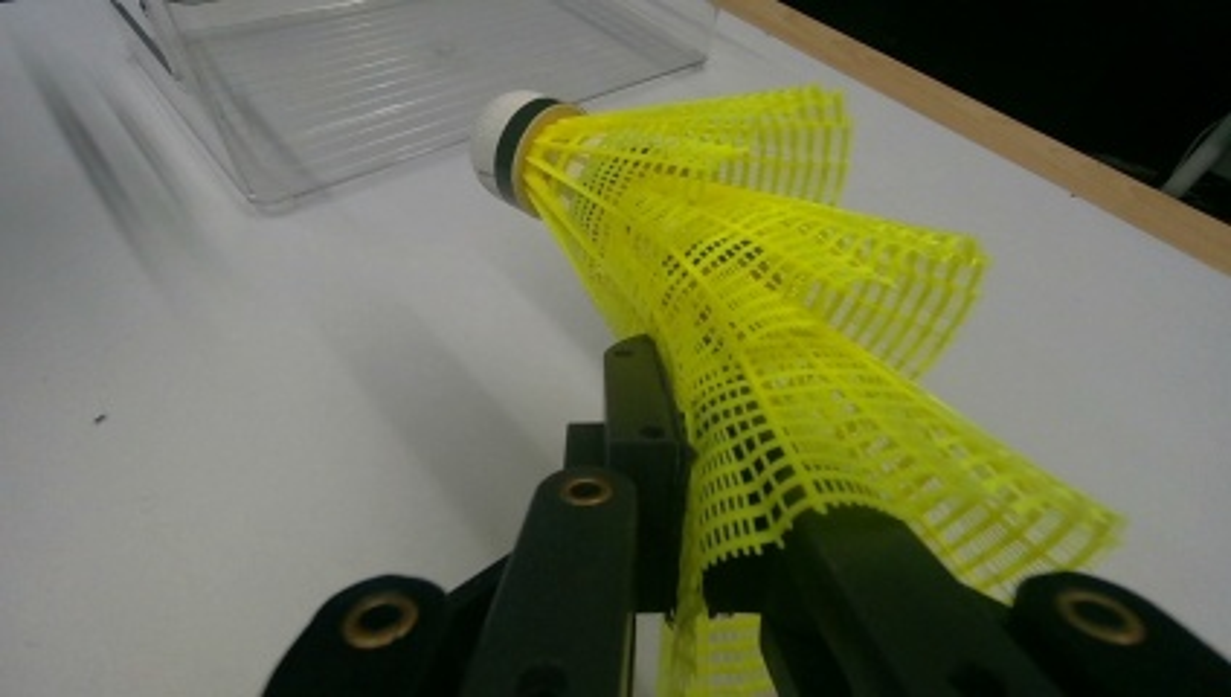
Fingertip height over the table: 70 mm.
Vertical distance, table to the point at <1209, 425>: 0 mm.
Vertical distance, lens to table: 158 mm.
